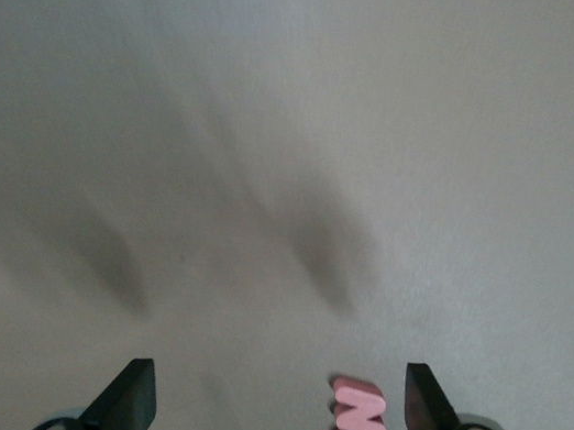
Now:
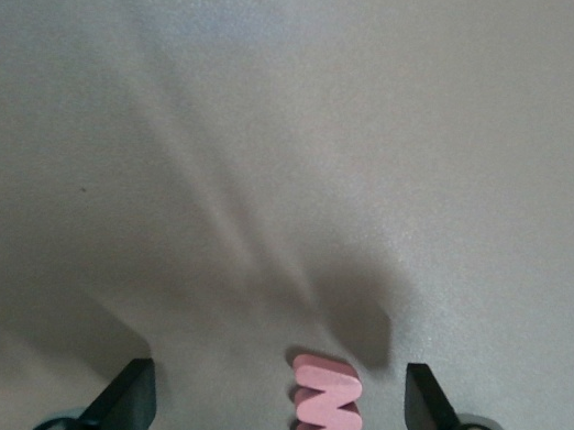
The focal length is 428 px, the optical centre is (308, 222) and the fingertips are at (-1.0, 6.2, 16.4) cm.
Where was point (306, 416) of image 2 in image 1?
[342, 425]
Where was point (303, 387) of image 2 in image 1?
[341, 403]
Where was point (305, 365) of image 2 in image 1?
[342, 387]
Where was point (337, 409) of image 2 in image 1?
[366, 420]
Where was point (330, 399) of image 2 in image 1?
[361, 413]
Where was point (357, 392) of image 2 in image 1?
[382, 407]
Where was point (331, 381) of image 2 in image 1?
[362, 399]
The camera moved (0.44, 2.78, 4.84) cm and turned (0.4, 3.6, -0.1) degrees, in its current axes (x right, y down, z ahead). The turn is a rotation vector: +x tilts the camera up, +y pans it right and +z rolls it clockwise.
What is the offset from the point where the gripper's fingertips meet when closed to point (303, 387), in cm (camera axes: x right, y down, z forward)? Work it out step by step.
Same point in image 1: (341, 403)
Lens distortion: small
Without the rotation = (341, 403) rotated by (-0.4, -3.6, 0.1) degrees = (314, 406)
Parallax in y = 406 - 387 = 19 px
Pixels from centre = 406 - 222 = 184 px
Depth = (focal length * move down - pixels from centre * move ahead) / parallax = (428 * 2.78 - 184 * 4.84) / 19 = (1189.84 - 890.56) / 19 = 299.28 / 19 = 15.8 cm
Right of the camera = (x - centre x) * depth / focal length = (303 - 308) * 15.8 / 428 = -0.2 cm
Down from the camera = (y - centre y) * depth / focal length = (387 - 222) * 15.8 / 428 = 6.1 cm
Offset = (right, down, depth) - fingertips = (-0.2, 6.1, 15.8) - (-1.0, 6.2, 16.4) = (0.8, -0.1, -0.6) cm
Between the fingers? yes
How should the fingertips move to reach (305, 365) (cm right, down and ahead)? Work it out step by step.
Same point in image 1: (342, 387)
Lens distortion: small
Without the rotation = (342, 387) rotated by (-0.4, -3.6, 0.1) degrees = (315, 390)
Parallax in y = 390 - 365 = 25 px
Pixels from centre = 390 - 222 = 168 px
Depth = (focal length * move down - pixels from centre * move ahead) / parallax = (428 * 2.78 - 168 * 4.84) / 25 = (1189.84 - 813.12) / 25 = 376.72 / 25 = 15.1 cm
Right of the camera = (x - centre x) * depth / focal length = (305 - 308) * 15.1 / 428 = -0.1 cm
Down from the camera = (y - centre y) * depth / focal length = (365 - 222) * 15.1 / 428 = 5.0 cm
Offset = (right, down, depth) - fingertips = (-0.1, 5.0, 15.1) - (-1.0, 6.2, 16.4) = (0.9, -1.2, -1.3) cm
Between the fingers? maybe
